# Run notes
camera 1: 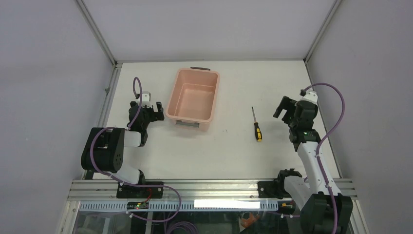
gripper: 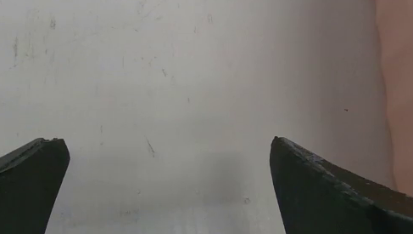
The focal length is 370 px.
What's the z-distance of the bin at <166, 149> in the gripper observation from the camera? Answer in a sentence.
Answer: In camera coordinates, the bin at <166, 149> in the gripper observation has a depth of 200 millimeters.
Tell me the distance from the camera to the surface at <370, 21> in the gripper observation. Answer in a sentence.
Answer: The z-distance from the camera to the surface at <370, 21> in the gripper observation is 231 millimeters.
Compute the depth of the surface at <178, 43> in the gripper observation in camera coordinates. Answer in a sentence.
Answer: The camera's distance to the surface at <178, 43> in the gripper observation comes out to 217 millimeters.
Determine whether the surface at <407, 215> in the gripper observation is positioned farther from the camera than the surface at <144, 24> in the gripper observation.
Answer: No.
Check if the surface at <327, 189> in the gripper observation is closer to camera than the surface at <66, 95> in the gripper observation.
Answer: Yes.
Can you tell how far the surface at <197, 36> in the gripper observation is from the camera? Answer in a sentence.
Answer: From the lens, the surface at <197, 36> in the gripper observation is about 219 millimeters away.
